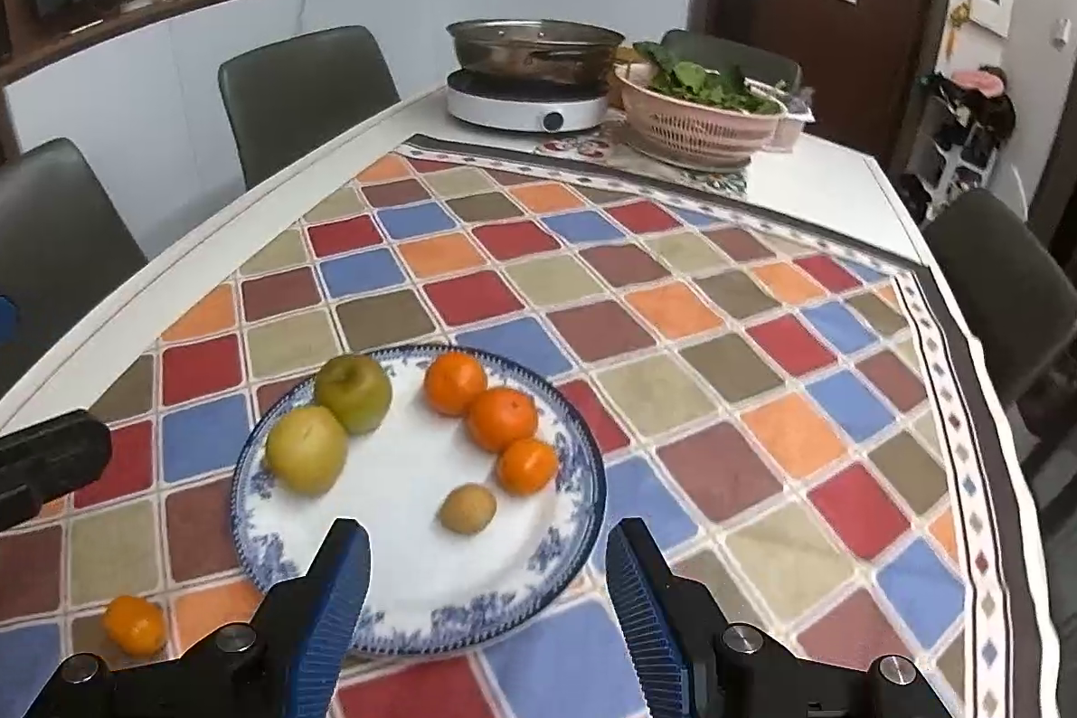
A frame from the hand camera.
Is the orange at 502,417 less than 8 centimetres wide from edge to edge?
A. Yes
B. No
Answer: A
The location of the blue-patterned white plate at 441,593: how do I move the orange at 502,417 there, using the camera's left/right, up/down and forward/back?
A. right 3.2 centimetres, then up 8.8 centimetres, then back 5.2 centimetres
B. right 3.2 centimetres, then down 8.8 centimetres, then back 5.2 centimetres
C. left 3.2 centimetres, then down 8.8 centimetres, then back 5.2 centimetres
D. left 3.2 centimetres, then up 8.8 centimetres, then back 5.2 centimetres
Answer: C
